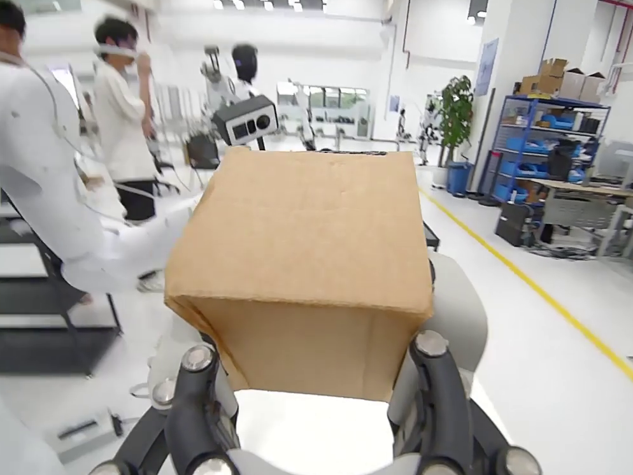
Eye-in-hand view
how wide would u say the carton at [301, 251] is
A: 4.3 centimeters
B: 14.0 centimeters
C: 7.7 centimeters

C

